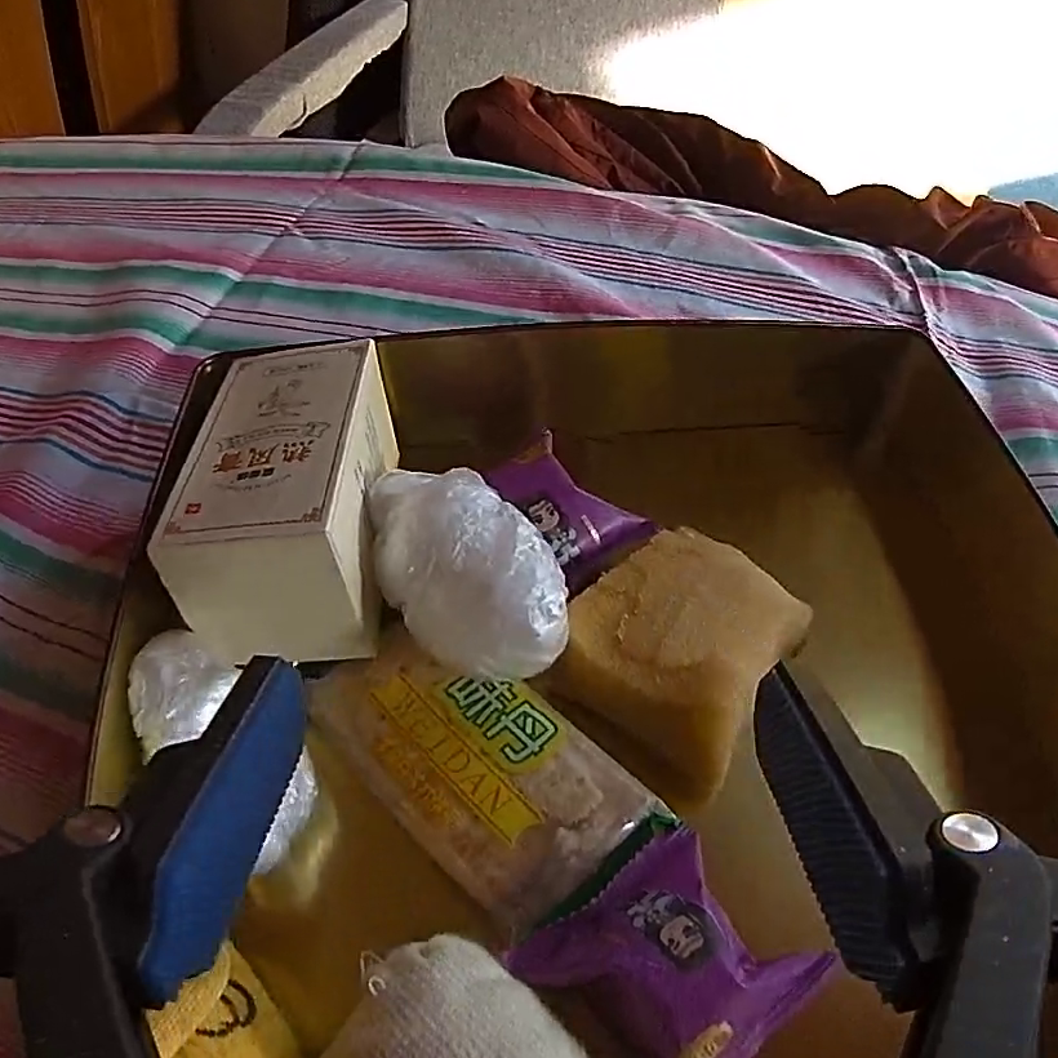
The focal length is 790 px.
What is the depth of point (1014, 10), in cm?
70.5
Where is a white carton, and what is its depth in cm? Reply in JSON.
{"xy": [275, 524], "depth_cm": 18.8}
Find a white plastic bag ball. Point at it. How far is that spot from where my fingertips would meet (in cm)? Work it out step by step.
Where the fingertips would meet: at (524, 664), depth ≈ 13.1 cm
White plastic bag ball: at (469, 576), depth ≈ 19.6 cm
Ahead = object depth − fingertip depth = 19.6 − 13.1 = 6.5 cm
Right of the fingertips ≈ -1.4 cm
Down from the fingertips ≈ -0.5 cm
Straight-line distance = √(ahead² + right² + down²) = √(6.5² + (-1.4)² + (-0.5)²) = 6.7 cm
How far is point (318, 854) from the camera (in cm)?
18.9
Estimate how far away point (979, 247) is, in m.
0.43
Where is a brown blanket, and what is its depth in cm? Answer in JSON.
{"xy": [927, 213], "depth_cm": 43.7}
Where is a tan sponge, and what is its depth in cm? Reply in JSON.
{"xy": [688, 653], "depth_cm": 20.1}
